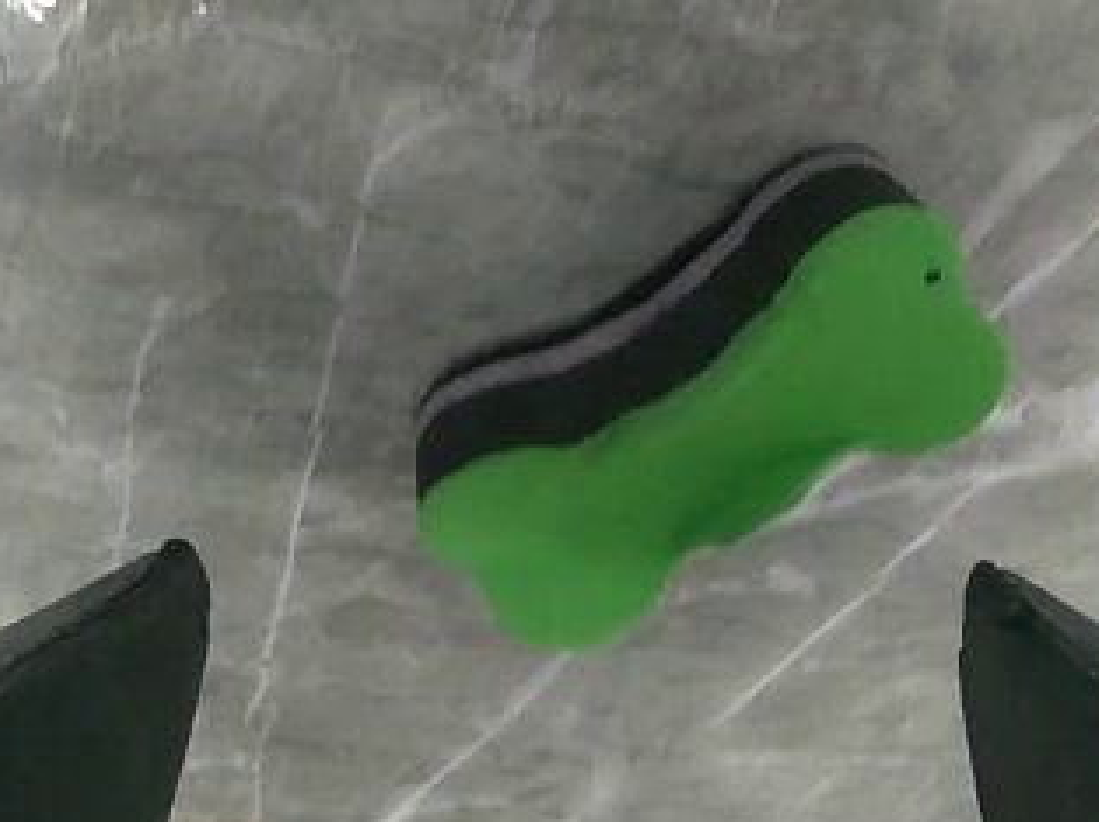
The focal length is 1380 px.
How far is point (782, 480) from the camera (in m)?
0.176
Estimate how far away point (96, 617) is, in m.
0.120
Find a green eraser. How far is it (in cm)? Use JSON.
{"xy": [806, 334], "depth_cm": 16.2}
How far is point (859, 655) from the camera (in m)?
0.221
